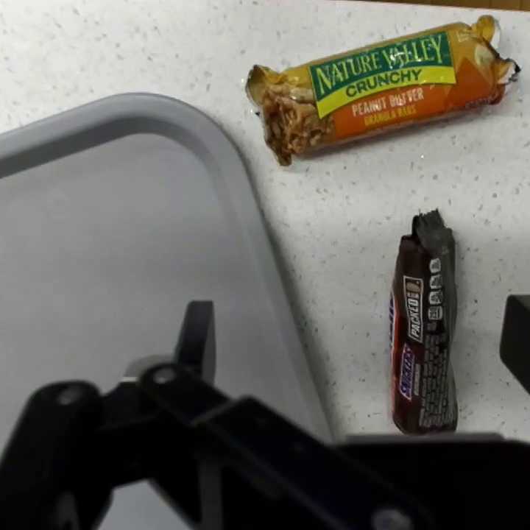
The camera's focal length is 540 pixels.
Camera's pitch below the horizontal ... 74°
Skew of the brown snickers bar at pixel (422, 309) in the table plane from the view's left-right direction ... 86°
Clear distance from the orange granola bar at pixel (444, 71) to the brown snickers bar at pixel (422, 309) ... 47 millimetres
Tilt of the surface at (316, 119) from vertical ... 84°
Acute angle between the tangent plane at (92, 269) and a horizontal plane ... 0°
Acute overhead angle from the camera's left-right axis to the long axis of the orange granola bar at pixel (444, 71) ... 16°
